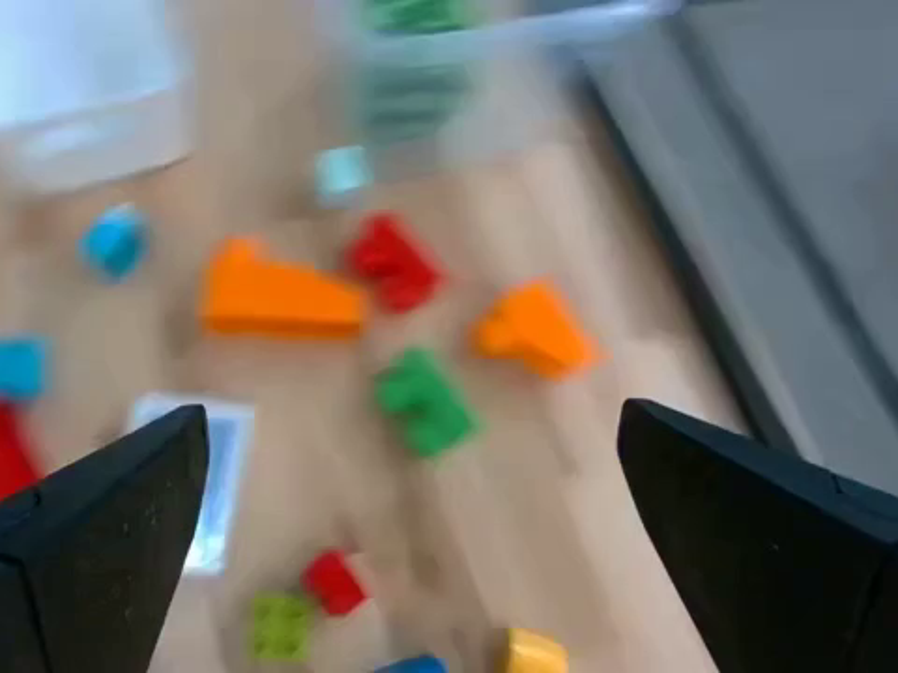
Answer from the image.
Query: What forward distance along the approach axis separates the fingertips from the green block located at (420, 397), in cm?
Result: Approximately 23.1 cm.
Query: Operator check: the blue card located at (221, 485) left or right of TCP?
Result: Left.
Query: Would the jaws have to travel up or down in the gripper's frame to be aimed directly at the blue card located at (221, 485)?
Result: Down.
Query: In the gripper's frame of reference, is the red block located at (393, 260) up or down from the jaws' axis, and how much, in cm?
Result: 3.8 cm down.
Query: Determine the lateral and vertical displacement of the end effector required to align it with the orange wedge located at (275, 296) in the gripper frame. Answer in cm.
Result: 6.8 cm left; 5.2 cm down.
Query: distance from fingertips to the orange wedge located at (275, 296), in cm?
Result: Approximately 26.8 cm.
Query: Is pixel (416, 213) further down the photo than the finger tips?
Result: No.
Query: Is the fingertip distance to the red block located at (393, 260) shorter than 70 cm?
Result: Yes.
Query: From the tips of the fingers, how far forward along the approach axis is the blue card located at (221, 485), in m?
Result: Approximately 0.190 m.
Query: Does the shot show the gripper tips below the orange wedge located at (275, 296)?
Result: Yes.
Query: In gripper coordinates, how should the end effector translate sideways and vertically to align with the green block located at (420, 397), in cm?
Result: 1.8 cm right; 10.8 cm down.
